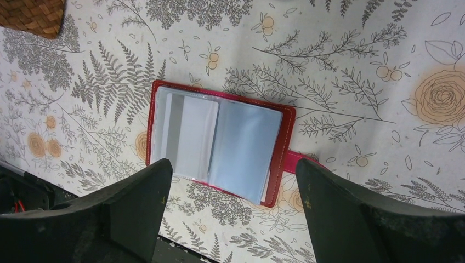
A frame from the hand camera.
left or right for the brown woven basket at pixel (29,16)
Left.

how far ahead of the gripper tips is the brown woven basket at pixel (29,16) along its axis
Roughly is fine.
8 inches.

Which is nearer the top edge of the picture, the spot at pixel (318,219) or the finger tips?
The finger tips.

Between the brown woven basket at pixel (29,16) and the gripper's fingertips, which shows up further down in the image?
The gripper's fingertips.

